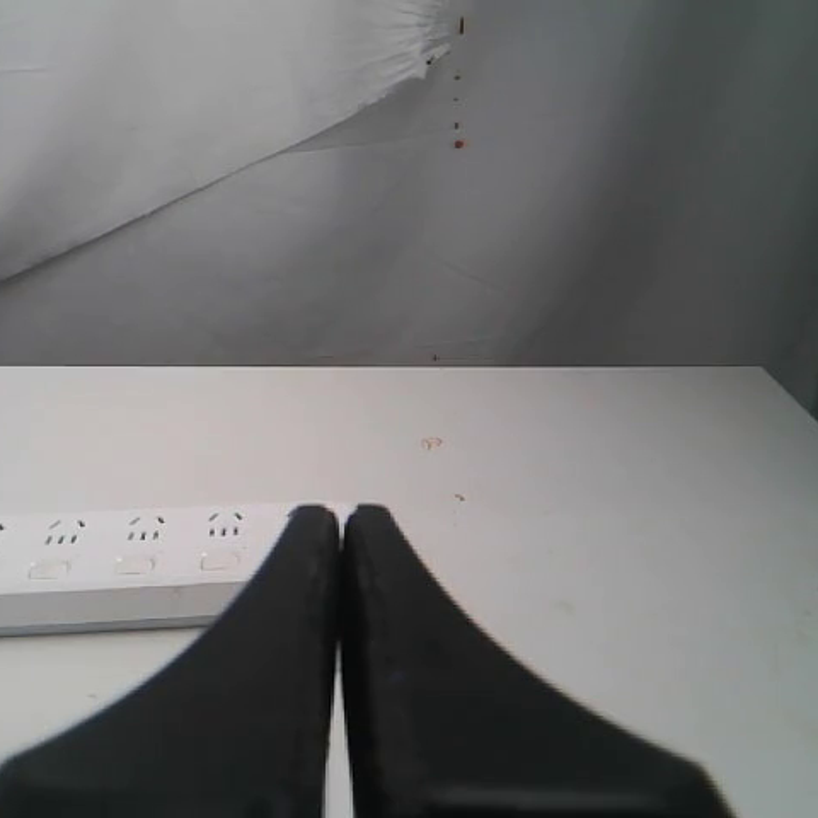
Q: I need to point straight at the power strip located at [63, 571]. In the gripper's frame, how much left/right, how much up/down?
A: Move 12.6 centimeters left and 15.7 centimeters down.
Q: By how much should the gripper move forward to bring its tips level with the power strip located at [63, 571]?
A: About 24.8 centimeters, forward only.
